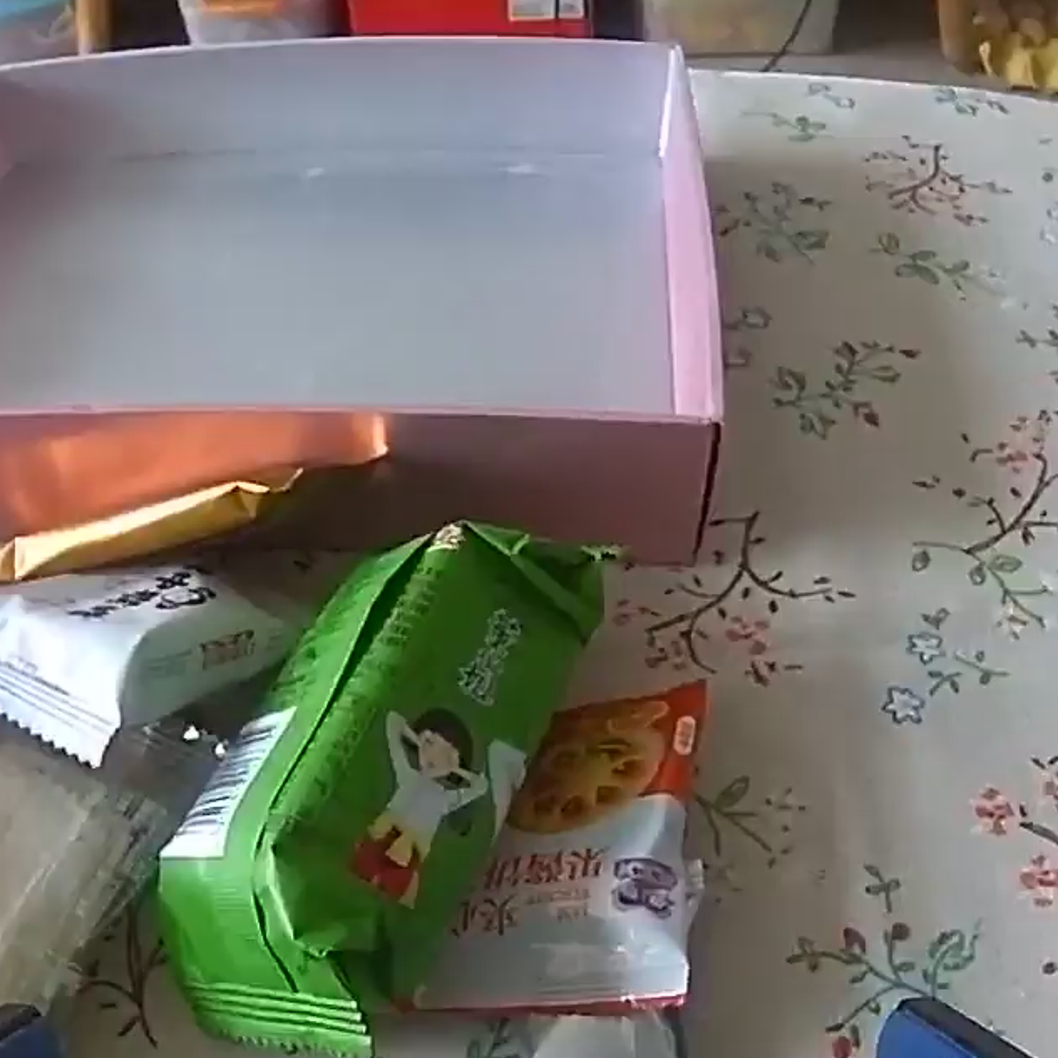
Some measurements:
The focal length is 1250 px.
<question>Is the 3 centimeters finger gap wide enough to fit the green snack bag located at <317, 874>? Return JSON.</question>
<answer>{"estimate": false}</answer>
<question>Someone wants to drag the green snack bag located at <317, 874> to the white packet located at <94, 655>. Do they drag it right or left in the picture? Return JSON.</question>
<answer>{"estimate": "left"}</answer>
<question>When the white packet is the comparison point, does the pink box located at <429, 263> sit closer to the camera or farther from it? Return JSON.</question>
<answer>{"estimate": "farther"}</answer>
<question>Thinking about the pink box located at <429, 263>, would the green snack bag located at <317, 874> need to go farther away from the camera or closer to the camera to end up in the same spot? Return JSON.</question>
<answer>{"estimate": "farther"}</answer>
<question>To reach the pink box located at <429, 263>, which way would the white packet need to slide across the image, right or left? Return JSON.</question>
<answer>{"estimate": "right"}</answer>
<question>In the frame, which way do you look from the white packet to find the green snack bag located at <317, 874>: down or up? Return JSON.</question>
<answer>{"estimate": "down"}</answer>
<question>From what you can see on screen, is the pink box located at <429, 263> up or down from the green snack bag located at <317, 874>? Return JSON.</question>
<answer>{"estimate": "up"}</answer>
